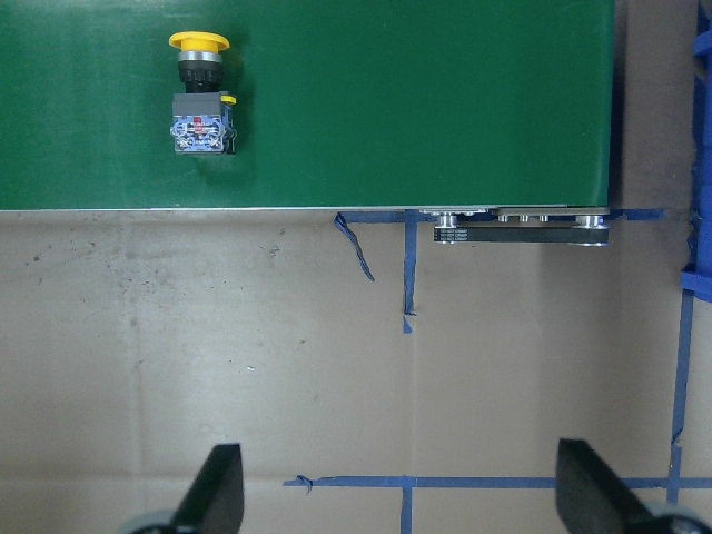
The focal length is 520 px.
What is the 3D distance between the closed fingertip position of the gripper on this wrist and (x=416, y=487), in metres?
0.34

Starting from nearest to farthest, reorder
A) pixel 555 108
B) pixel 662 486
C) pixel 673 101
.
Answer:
1. pixel 555 108
2. pixel 673 101
3. pixel 662 486

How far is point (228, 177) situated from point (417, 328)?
8.04 inches

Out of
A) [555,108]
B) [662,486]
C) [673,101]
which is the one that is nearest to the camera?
[555,108]

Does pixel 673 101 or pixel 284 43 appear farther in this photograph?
pixel 673 101

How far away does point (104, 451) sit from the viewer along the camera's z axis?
476mm

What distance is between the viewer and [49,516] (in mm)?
485

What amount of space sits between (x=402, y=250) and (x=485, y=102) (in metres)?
0.14

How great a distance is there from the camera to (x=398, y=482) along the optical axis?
1.542 feet

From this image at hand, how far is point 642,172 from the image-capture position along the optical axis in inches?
17.04

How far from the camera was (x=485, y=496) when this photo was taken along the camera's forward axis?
1.538 ft

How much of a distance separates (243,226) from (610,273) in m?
0.32

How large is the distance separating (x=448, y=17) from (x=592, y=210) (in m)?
0.17

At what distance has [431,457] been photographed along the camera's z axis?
1.530 ft

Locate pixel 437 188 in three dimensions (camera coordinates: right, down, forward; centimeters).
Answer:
(5.7, -5.6, 37.1)

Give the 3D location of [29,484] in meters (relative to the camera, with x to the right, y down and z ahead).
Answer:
(-0.308, 0.204, 0.482)

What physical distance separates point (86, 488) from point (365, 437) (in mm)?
266

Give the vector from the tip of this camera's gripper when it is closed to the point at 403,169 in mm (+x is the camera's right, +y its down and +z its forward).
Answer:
(20, -127, 211)

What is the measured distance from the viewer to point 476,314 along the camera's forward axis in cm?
45.1

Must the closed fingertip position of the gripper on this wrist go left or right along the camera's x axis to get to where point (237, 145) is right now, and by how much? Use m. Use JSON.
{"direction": "left", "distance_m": 0.099}

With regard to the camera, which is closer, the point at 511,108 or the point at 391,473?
the point at 511,108

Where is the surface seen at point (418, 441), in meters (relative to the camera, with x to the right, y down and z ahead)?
(0.054, 0.156, 0.465)

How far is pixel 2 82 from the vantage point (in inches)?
14.70

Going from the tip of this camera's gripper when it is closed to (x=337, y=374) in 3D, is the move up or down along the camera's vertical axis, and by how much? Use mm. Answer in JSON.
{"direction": "down", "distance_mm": 38}

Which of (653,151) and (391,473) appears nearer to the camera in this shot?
(653,151)

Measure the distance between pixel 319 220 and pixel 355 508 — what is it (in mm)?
265

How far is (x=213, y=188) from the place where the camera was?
37.6cm
